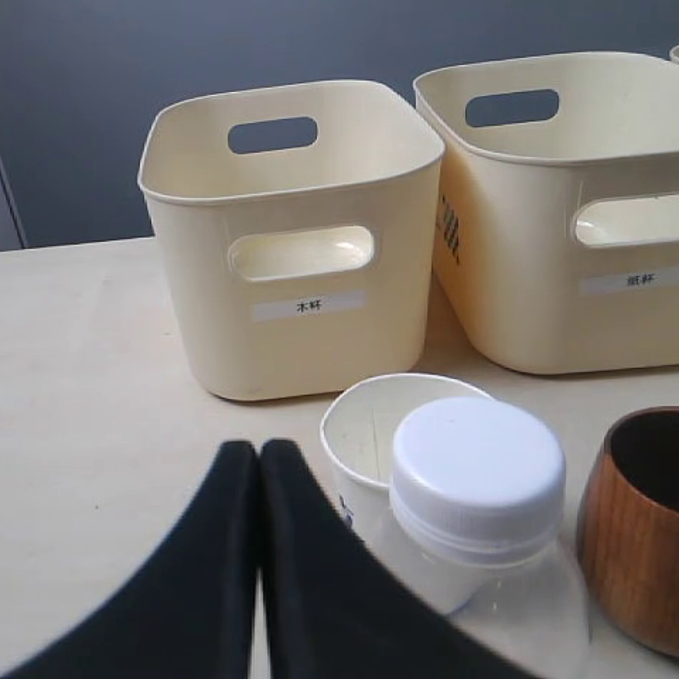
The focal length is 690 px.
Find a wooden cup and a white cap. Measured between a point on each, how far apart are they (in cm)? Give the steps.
Wooden cup: pixel (650, 522), depth ≈ 26.4 cm
White cap: pixel (478, 474), depth ≈ 22.1 cm
Offset across the image ≈ 8.3 cm
Depth offset = 26.4 - 22.1 = 4.3 cm
Distance = √(offset across the image² + depth offset²) = √(8.3² + 4.3²) = 9.3 cm
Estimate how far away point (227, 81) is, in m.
1.021
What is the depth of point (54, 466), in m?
0.431
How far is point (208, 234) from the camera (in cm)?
39.3
